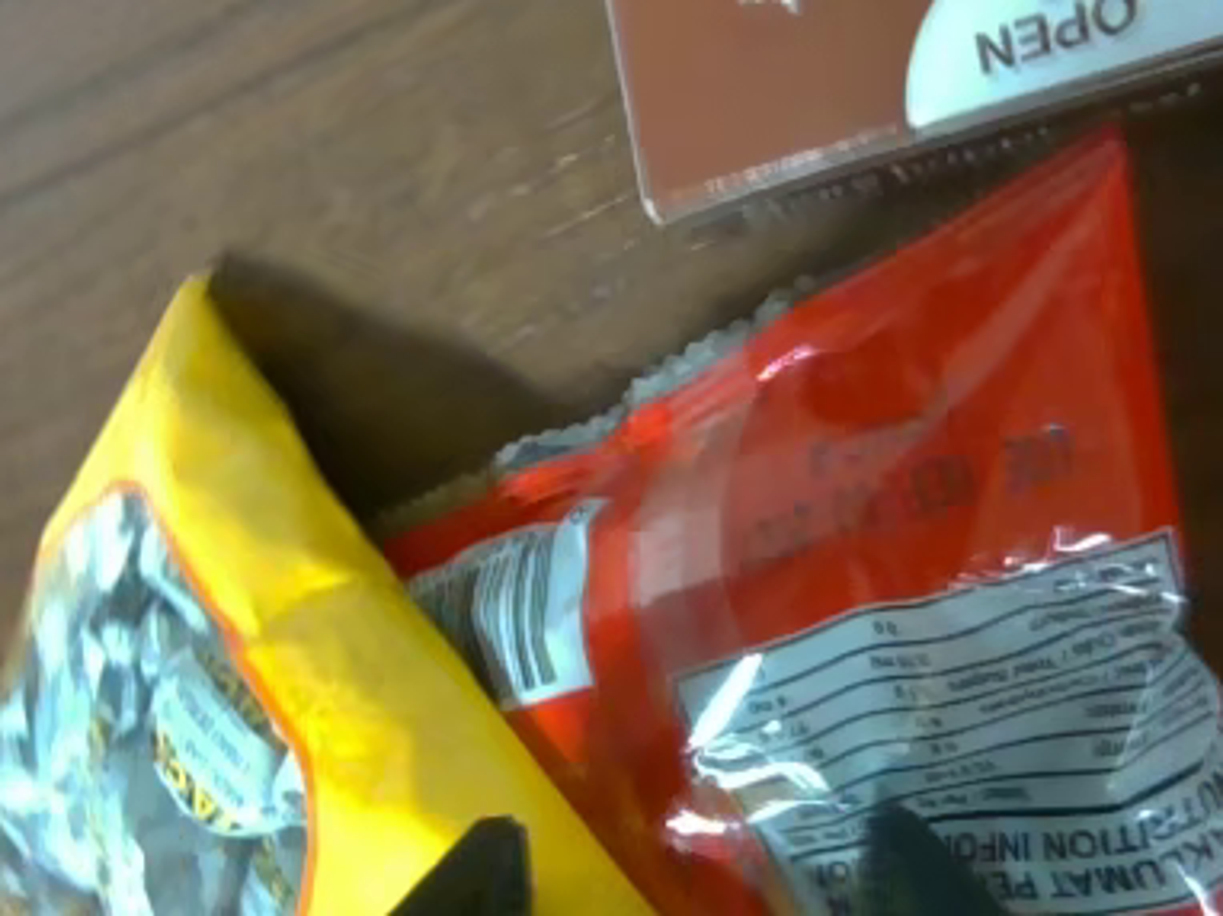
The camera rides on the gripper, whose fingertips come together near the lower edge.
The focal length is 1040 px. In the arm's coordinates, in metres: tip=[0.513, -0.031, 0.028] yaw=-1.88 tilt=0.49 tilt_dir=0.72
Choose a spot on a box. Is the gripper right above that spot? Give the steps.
Box: at (830, 59)
Spot straight below the gripper: (680, 895)
Gap right in the image ≈ 0.008 m
Gap up in the image ≈ 0.074 m
Image right, in the arm's axes = (cos(yaw), sin(yaw)) = (cos(-1.88), sin(-1.88)) = (-0.304, -0.953)
Image up, in the arm's axes = (-sin(yaw), cos(yaw)) = (0.953, -0.304)
Move = gap right * image right + gap up * image up = 0.008 * (-0.304, -0.953) + 0.074 * (0.953, -0.304) = (0.068, -0.030) m
Target = tip + move = (0.513, -0.031) + (0.068, -0.030) = (0.581, -0.061) m
Distance to move = sqrt(0.068^2 + (-0.030)^2) = 0.074 m
Lined up (within 0.02 m)? 0.074 >= 0.02, so no
